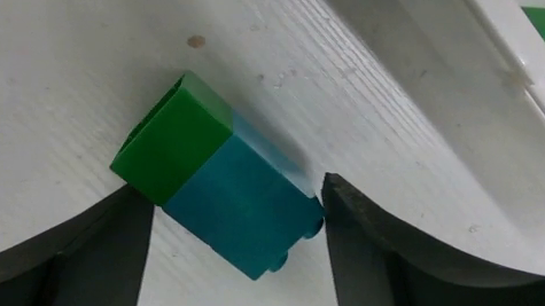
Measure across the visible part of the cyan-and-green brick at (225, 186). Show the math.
Real size ≈ 5.5 cm
Endpoints: (147, 116), (292, 245)
Size in the image = √((292 - 147)² + (245 - 116)²) = 194 px
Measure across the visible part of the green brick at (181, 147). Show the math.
Real size ≈ 1.9 cm
Endpoints: (148, 116), (200, 165)
Size in the image = √((200 - 148)² + (165 - 116)²) = 71 px
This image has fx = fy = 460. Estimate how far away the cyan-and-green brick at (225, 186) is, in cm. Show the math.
Distance = focal length · real size / size in the image = 460 · 5.5 / 194 = 13.0 cm
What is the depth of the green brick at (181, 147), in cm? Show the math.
Distance = focal length · real size / size in the image = 460 · 1.9 / 71 = 12.3 cm
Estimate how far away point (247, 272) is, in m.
0.13
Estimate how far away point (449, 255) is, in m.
0.08
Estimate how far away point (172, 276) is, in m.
0.17
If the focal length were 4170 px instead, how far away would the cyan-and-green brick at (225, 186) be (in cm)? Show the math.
Distance = focal length · real size / size in the image = 4170 · 5.5 / 194 = 118.2 cm
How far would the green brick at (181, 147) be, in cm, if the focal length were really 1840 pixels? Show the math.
Distance = focal length · real size / size in the image = 1840 · 1.9 / 71 = 49.2 cm
